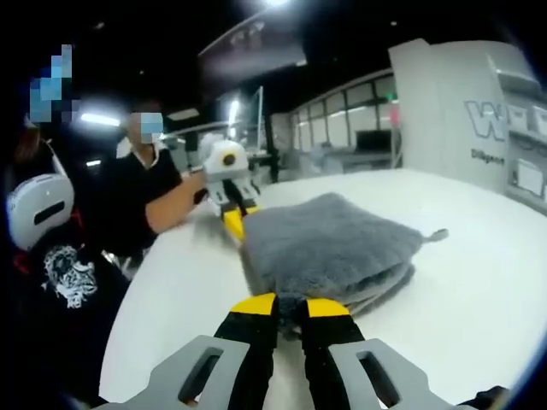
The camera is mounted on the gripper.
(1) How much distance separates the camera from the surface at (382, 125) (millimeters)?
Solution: The depth is 2997 millimeters.
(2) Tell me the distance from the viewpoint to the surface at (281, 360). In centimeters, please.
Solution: Around 10.6 centimeters.
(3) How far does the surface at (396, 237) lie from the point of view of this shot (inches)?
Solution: Looks like 5.5 inches.
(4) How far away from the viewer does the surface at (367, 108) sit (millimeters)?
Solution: It's about 3165 millimeters away.
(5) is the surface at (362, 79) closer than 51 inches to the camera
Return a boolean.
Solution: false
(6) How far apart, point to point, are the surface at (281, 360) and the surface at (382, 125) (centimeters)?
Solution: roughly 399.0 centimeters
